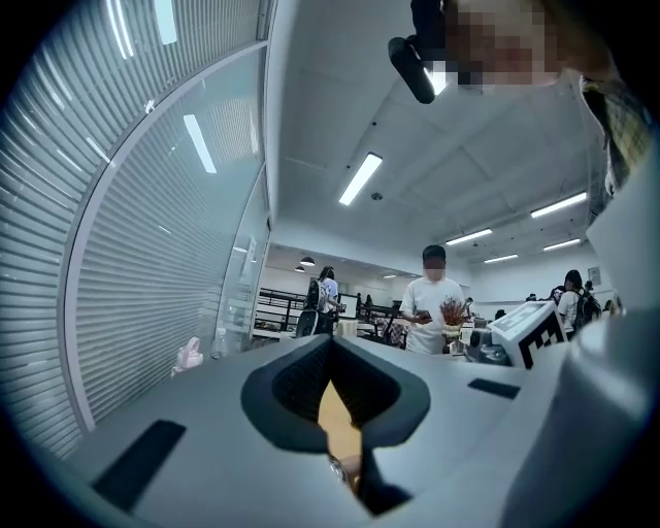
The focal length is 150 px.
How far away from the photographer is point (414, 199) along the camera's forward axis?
11.309 ft

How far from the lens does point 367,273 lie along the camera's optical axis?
5447 mm

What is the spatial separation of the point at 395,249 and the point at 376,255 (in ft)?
2.457

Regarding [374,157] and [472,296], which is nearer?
[374,157]

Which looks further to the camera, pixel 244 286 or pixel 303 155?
pixel 303 155

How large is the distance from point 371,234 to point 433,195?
1.897m

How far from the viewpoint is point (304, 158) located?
8.897 feet

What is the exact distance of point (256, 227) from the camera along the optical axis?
1853 mm

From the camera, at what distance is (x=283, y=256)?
528.2 centimetres

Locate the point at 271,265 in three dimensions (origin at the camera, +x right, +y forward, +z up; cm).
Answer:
(-202.4, 516.8, -11.9)

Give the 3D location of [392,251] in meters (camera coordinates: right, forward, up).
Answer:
(1.855, 4.489, 0.331)

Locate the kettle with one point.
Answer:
(337, 471)

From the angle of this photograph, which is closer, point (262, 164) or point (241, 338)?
point (262, 164)

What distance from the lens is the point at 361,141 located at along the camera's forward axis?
2.253 metres

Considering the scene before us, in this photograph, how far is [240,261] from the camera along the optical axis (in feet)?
4.897

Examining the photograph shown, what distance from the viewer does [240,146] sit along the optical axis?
31.12 inches

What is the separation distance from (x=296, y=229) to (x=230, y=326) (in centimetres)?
261.9

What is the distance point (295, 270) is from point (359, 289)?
2339mm
